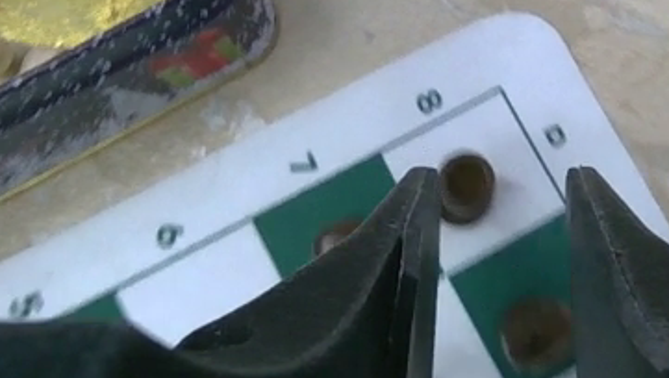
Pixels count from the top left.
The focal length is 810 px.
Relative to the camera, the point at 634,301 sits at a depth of 8.1 cm.
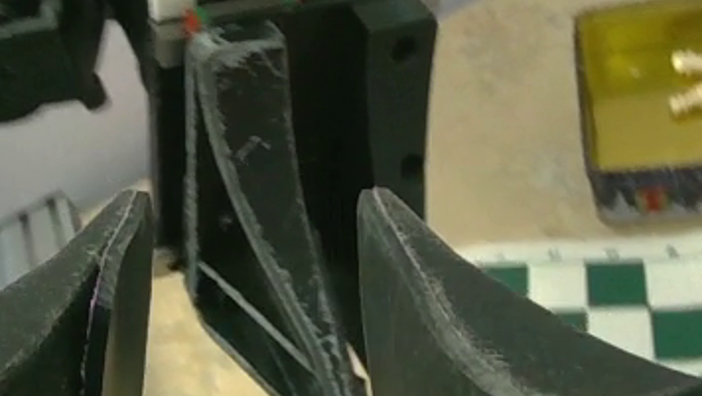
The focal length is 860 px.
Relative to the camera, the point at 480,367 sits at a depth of 7.5 cm.
